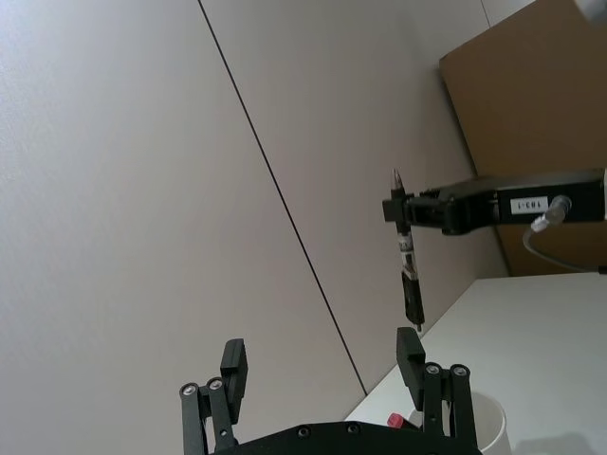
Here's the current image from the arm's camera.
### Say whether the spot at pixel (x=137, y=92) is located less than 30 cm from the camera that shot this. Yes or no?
no

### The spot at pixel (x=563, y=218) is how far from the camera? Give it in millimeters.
approximately 225 mm

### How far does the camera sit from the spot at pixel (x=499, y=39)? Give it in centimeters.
approximately 76.2 cm

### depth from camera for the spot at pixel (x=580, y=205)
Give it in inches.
approximately 8.9 in

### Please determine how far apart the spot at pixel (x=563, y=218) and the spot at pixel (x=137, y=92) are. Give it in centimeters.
approximately 47.3 cm

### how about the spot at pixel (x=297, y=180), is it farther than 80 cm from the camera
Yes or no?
no

